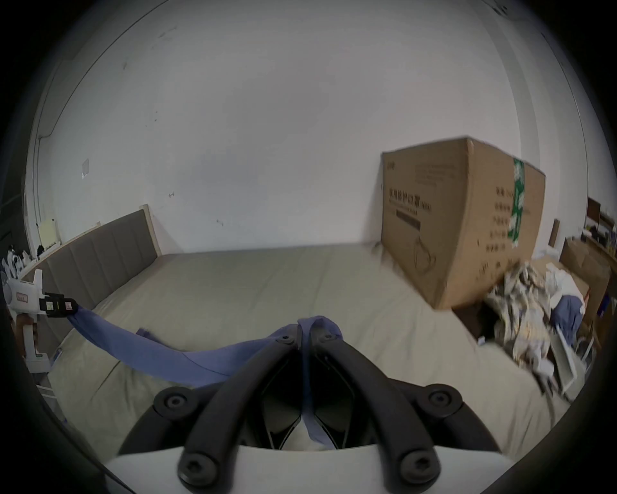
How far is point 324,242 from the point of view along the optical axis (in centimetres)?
103.2

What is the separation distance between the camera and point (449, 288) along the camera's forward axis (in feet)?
1.434

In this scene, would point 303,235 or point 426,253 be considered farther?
point 303,235

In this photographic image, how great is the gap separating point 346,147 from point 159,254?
56.62 inches

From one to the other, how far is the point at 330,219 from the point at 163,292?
904mm

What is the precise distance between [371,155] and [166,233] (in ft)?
4.568

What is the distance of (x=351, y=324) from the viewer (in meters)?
0.456

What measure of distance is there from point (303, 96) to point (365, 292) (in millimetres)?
949

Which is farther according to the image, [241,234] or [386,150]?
[241,234]

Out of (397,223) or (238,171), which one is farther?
(238,171)

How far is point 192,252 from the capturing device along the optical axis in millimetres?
1039

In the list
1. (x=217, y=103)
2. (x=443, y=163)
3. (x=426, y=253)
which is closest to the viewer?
(x=443, y=163)

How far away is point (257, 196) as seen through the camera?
93.8 centimetres

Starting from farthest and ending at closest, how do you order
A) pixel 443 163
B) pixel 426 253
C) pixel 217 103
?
pixel 217 103
pixel 426 253
pixel 443 163

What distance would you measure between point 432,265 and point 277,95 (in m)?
1.019

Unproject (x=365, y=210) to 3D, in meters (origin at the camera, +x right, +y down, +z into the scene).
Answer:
(0.309, -0.200, 0.950)

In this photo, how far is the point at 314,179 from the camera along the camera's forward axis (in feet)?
2.939

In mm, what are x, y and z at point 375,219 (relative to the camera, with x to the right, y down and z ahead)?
(371, -153, 969)

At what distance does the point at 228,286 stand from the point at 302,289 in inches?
11.66

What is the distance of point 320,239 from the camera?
3.371 ft

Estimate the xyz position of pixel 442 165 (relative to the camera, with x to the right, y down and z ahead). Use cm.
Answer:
(36.6, -22.4, 37.9)

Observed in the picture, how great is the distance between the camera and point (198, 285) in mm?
680

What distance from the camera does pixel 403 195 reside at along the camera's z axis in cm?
65.3
